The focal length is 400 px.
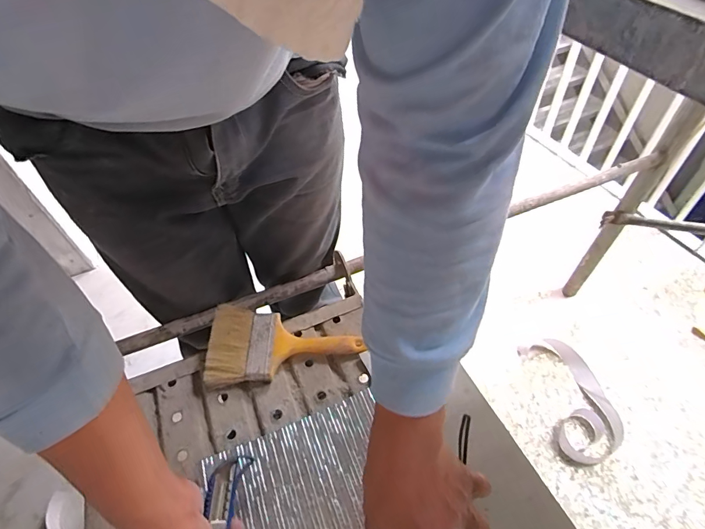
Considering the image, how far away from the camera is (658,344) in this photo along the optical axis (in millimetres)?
1122

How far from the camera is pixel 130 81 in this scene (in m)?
0.213

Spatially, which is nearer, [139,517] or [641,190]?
[139,517]

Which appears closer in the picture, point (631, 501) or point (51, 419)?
point (51, 419)

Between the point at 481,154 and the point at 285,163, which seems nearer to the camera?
the point at 481,154

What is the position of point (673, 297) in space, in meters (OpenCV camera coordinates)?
(0.968, 0.101, 1.216)

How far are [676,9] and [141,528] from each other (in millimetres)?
535

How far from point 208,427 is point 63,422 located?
26.7cm

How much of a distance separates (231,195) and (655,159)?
857 millimetres

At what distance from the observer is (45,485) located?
2.826 feet

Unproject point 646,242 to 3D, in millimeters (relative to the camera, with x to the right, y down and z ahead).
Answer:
(998, -74, 1368)

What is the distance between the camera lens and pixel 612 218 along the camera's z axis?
0.960 metres

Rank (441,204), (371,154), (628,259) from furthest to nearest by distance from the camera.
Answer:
(628,259), (371,154), (441,204)

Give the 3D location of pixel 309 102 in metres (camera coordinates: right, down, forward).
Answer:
(-0.046, -0.175, 0.435)

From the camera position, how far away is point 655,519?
0.852 metres

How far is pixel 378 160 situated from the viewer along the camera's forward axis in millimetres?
255

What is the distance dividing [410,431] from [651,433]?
98.2 centimetres

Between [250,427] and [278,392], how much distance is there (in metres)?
0.054

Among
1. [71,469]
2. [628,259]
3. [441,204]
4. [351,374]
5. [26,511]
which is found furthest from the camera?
[628,259]

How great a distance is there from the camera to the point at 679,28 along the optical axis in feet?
0.875

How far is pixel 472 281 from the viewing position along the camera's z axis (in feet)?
0.845

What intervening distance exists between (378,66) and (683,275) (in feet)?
4.915

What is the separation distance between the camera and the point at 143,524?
305 millimetres
